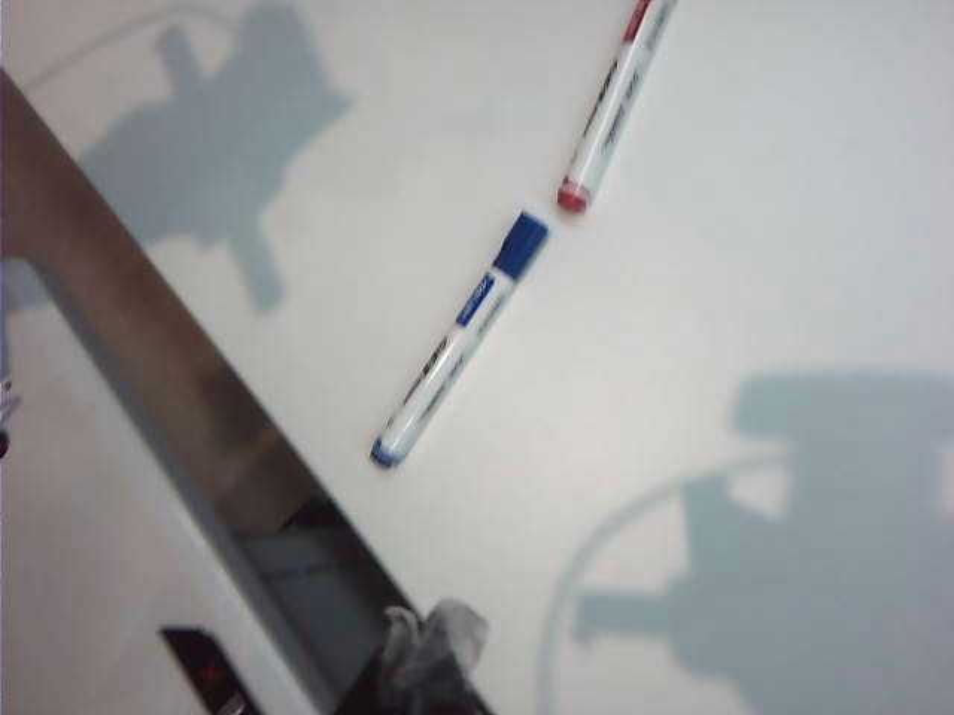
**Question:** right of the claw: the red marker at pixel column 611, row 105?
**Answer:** Yes.

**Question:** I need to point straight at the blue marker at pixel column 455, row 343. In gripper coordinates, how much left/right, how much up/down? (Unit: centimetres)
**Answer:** 1.1 centimetres to the left and 9.0 centimetres down.

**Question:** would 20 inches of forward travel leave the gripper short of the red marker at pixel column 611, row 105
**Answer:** No.

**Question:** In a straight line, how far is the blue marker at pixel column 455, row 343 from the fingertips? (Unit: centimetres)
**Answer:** 24.6 centimetres.

